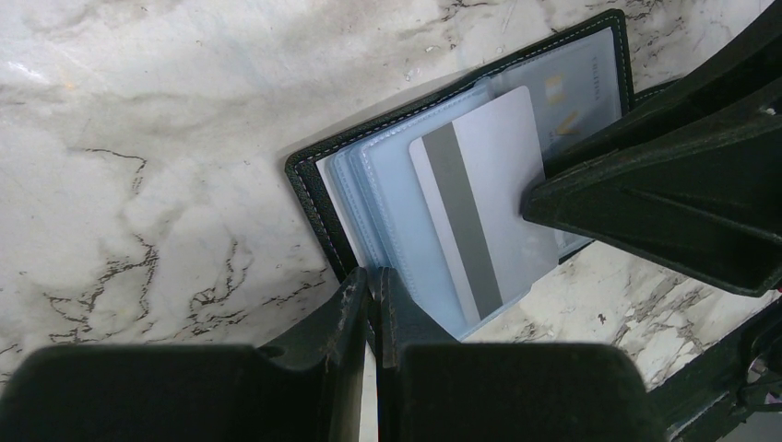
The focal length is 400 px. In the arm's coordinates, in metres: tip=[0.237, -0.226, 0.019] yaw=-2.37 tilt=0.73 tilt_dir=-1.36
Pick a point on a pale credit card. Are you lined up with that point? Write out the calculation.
Pale credit card: at (476, 158)
Going straight down, the gripper lands at: (367, 269)
Gap right in the image ~ 0.038 m
Gap up in the image ~ 0.043 m
Image right, in the arm's axes = (cos(yaw), sin(yaw)) = (cos(-2.37), sin(-2.37)) = (-0.717, -0.697)
Image up, in the arm's axes = (-sin(yaw), cos(yaw)) = (0.697, -0.717)
Move = gap right * image right + gap up * image up = 0.038 * (-0.717, -0.697) + 0.043 * (0.697, -0.717) = (0.003, -0.057) m
New position = tip + move = (0.237, -0.226) + (0.003, -0.057) = (0.240, -0.283) m
Length of the move = sqrt(0.003**2 + (-0.057)**2) = 0.057 m
Lined up (within 0.02 m)? 0.057 >= 0.02, so no
